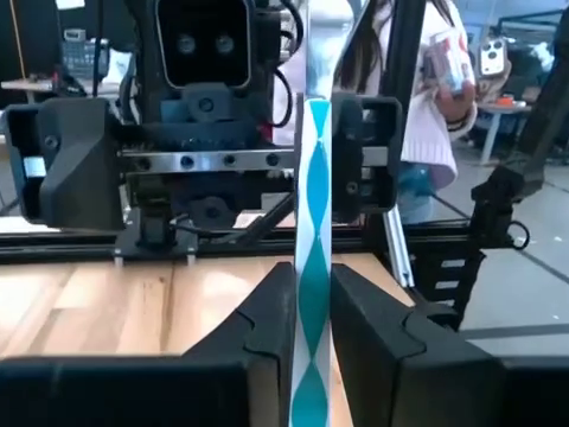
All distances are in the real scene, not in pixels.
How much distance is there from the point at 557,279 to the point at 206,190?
2.74 m

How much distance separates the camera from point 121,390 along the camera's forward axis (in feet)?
0.11

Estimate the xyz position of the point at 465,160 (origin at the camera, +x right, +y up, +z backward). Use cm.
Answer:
(201.7, 58.8, -430.8)

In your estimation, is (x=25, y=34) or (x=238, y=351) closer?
(x=238, y=351)

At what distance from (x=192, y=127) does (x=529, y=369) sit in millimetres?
172

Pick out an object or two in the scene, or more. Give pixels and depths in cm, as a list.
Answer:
- slim white-and-teal striped stick (314, 178): 10.2 cm

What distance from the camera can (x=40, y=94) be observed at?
11.794 feet

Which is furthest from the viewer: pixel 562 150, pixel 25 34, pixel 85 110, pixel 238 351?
pixel 562 150

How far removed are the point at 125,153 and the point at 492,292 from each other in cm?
235.2

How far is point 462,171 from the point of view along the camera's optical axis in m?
3.95

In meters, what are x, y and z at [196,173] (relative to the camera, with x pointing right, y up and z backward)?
(-0.044, 0.019, -0.188)

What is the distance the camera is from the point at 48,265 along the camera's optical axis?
0.56 metres

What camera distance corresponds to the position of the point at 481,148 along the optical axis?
4.47 meters

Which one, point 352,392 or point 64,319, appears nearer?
point 352,392

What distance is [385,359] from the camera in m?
0.06

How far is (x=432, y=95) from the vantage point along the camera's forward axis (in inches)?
29.08

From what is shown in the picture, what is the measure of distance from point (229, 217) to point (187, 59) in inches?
3.12

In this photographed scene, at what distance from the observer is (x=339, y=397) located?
0.37 meters
